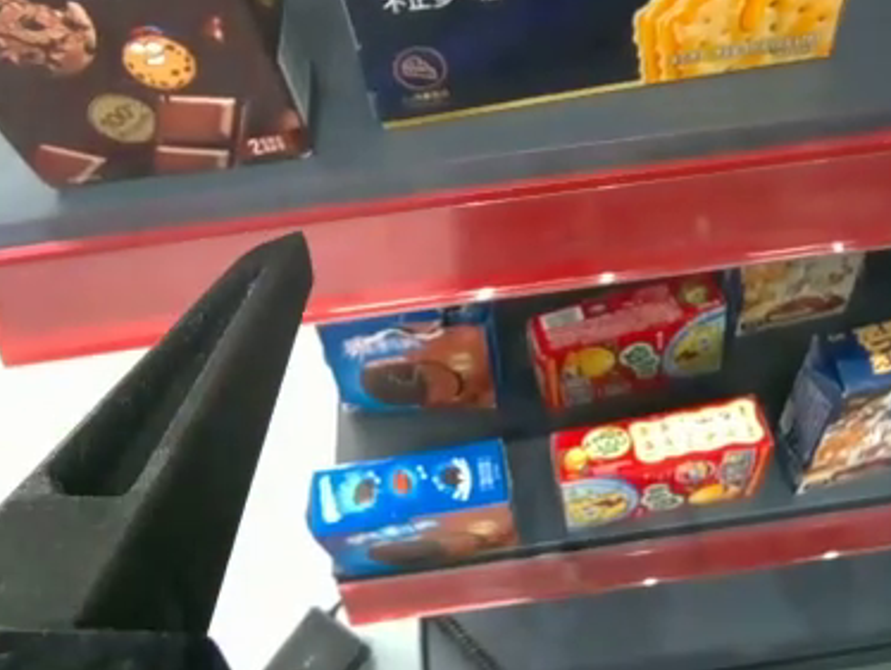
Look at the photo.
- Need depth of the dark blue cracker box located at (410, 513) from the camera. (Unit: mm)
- It's about 489 mm away.
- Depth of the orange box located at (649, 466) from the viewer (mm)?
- The orange box located at (649, 466) sits about 505 mm away.
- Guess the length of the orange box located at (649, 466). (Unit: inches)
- Roughly 5.6 in.
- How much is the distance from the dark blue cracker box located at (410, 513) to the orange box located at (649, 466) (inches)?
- 6.1 in or so.
